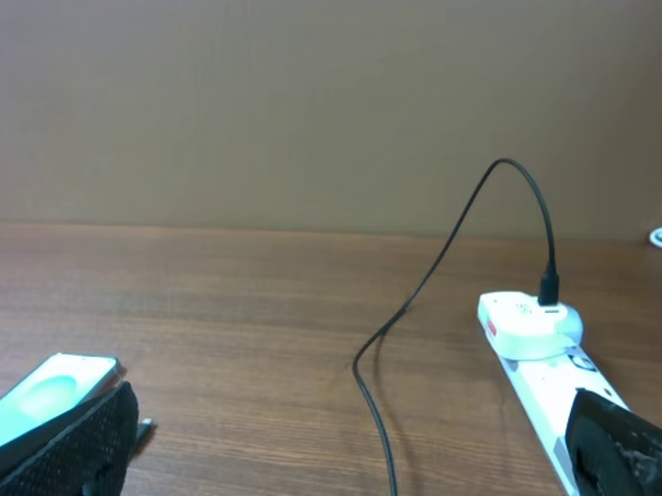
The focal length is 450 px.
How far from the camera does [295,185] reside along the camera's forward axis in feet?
2.090

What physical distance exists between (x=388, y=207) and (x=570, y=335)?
1.086 feet

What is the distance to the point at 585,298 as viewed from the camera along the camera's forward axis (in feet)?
1.513

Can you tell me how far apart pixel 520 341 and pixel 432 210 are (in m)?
0.307

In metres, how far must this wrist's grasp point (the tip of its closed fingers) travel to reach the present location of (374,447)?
0.236

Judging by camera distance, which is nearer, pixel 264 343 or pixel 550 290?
pixel 550 290

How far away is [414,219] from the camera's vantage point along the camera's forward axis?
62.9cm

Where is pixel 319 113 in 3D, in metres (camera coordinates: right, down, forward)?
(-0.015, -0.176, 0.587)

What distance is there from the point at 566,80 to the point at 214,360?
0.501 m

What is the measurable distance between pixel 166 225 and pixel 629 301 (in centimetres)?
62.6

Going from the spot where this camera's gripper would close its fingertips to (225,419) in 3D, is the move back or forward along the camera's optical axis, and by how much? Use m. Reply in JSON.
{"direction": "forward", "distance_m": 0.241}

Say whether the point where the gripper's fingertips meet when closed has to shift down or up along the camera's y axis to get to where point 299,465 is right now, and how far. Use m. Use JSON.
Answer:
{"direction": "down", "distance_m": 0.109}

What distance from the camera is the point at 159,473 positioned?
29.7 cm

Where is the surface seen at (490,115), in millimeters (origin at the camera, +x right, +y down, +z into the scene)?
(200, -167, 550)

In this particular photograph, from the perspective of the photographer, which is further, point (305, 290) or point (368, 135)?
point (368, 135)

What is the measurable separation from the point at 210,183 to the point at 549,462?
1.784ft

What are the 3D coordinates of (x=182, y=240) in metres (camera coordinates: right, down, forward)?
(-0.209, -0.011, 0.643)

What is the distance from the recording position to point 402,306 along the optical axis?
1.521ft

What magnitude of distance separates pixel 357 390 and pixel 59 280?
1.327 ft

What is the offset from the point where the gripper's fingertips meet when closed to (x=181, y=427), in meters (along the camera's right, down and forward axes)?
(-0.113, 0.097, 0.237)

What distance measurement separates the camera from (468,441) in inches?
12.01

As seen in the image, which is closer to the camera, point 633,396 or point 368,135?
point 633,396

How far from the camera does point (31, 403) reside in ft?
1.160

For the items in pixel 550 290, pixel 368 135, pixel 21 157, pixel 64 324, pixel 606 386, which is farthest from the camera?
pixel 21 157

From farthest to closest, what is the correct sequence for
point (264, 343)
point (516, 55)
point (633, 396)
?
point (516, 55)
point (264, 343)
point (633, 396)

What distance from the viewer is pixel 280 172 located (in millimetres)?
633

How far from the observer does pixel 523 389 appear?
1.087 feet
